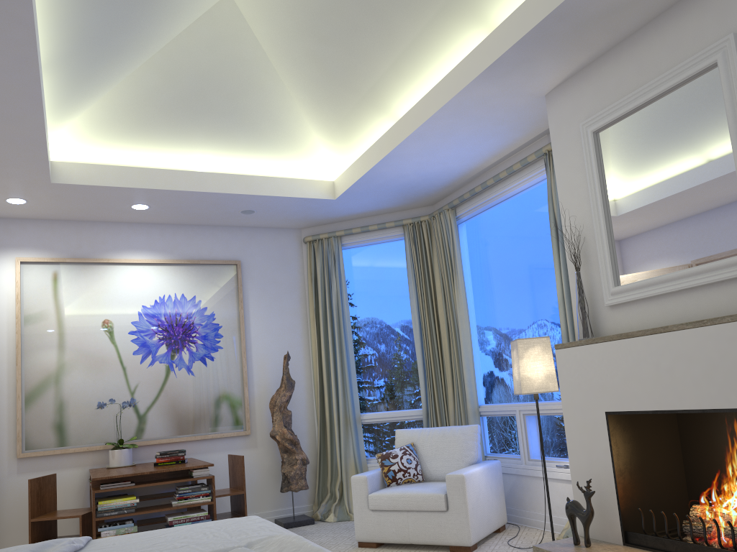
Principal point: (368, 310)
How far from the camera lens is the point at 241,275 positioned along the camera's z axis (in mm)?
5398

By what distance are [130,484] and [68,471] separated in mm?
954

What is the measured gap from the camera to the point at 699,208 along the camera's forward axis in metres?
2.64

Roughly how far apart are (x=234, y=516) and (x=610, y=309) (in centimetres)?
300

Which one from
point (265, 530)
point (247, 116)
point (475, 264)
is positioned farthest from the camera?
point (475, 264)

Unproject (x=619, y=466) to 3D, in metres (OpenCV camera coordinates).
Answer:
(1.18, 0.73, 2.99)

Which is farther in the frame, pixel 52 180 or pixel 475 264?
pixel 475 264

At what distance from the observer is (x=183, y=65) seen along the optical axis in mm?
4056

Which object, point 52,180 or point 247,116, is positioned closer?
point 52,180

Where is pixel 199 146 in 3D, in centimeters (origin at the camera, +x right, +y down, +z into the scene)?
(-121, -117, 455)

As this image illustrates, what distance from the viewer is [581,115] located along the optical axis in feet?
10.7

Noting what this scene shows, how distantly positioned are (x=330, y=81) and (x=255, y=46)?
526 mm

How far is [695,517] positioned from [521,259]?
2107 mm

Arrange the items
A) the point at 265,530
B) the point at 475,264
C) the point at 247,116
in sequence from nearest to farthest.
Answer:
the point at 265,530, the point at 247,116, the point at 475,264

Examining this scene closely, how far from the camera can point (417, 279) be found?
5279mm

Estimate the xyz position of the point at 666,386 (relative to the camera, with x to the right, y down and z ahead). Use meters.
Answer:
(1.26, 0.32, 2.69)

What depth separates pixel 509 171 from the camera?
4286 mm

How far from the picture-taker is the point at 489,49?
10.3ft

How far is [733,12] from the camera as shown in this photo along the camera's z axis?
2500 mm

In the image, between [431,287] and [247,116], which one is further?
[431,287]

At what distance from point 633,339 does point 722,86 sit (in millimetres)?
1089

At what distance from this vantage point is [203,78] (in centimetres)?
417

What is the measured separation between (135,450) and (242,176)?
223 cm
